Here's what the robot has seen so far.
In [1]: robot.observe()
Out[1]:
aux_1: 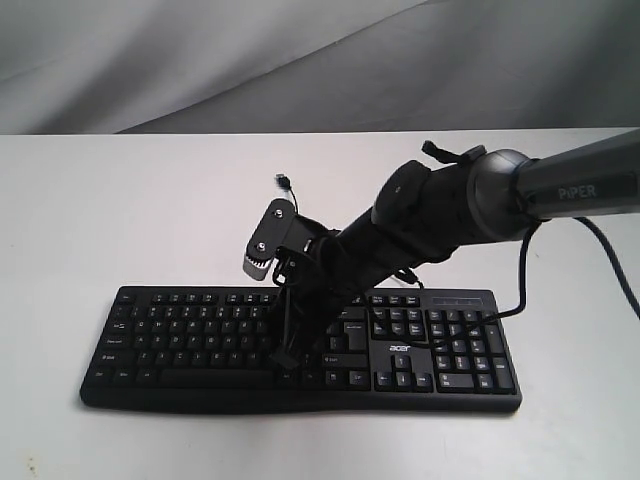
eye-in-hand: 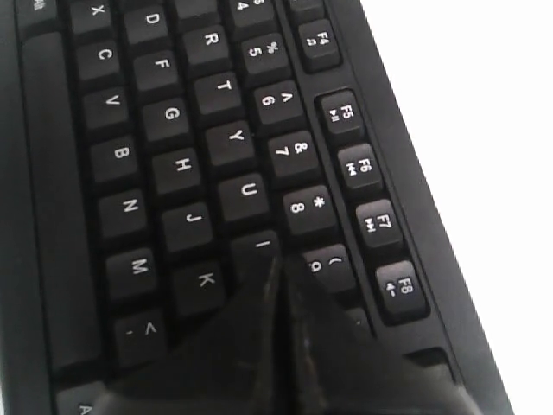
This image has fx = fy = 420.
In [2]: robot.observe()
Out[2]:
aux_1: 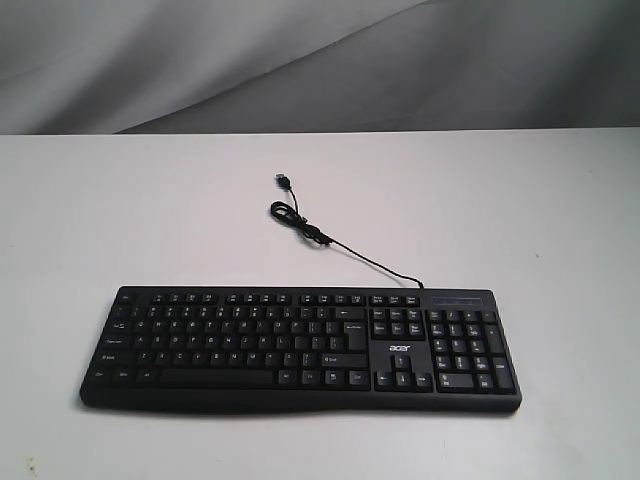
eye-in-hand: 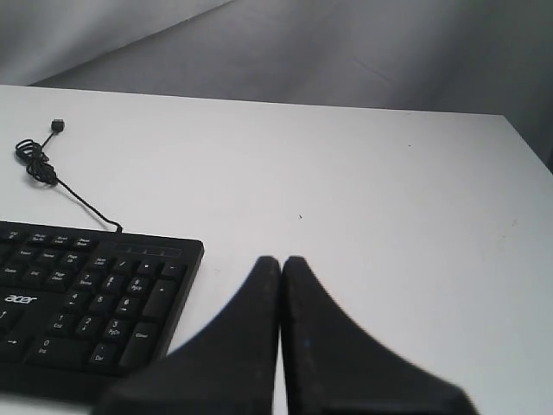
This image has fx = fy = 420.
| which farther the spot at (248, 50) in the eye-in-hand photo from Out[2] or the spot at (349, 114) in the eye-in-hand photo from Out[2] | the spot at (248, 50) in the eye-in-hand photo from Out[2] |
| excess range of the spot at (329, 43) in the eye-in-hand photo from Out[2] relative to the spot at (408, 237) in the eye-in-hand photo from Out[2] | 43.6 cm |
